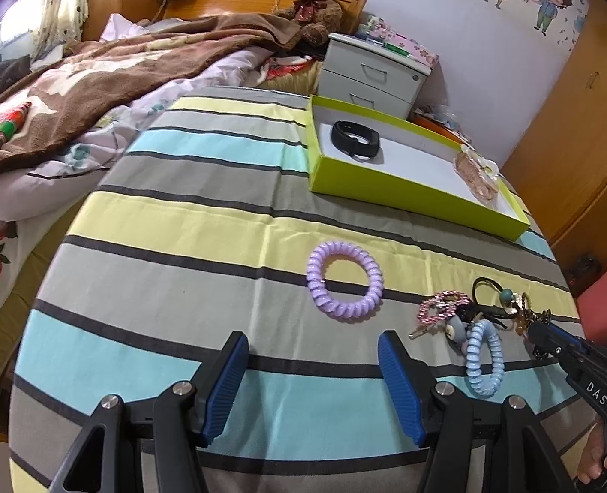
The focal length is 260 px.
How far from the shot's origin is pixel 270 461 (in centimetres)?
8.9

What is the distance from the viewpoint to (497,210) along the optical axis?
29.2cm

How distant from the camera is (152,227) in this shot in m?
0.154

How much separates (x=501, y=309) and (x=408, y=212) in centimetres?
12.5

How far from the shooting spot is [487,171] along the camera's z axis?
294mm

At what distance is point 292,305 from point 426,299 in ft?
0.316

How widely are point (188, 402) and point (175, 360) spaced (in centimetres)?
5.1

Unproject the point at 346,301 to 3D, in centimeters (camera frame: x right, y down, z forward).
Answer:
(2.6, 3.3, 15.3)

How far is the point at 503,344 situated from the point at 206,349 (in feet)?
0.708

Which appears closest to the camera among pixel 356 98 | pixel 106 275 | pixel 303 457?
pixel 303 457

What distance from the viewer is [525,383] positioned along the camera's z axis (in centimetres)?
13.7

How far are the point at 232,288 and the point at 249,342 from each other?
1.26 inches

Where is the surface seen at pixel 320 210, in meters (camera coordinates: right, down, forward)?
(0.012, -0.027, 0.196)

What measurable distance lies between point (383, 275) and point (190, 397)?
141mm

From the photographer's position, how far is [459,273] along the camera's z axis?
0.193m

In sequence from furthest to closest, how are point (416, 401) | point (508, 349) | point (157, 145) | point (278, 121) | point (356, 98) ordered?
point (356, 98)
point (278, 121)
point (157, 145)
point (508, 349)
point (416, 401)

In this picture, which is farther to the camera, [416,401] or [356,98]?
[356,98]

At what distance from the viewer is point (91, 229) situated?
140 millimetres

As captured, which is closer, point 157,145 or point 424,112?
point 157,145

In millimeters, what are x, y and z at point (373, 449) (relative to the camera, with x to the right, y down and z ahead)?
(34, 101, 100)

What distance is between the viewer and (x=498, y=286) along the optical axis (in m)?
0.188

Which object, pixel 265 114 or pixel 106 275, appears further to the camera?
pixel 265 114

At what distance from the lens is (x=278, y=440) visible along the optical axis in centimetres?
9.6
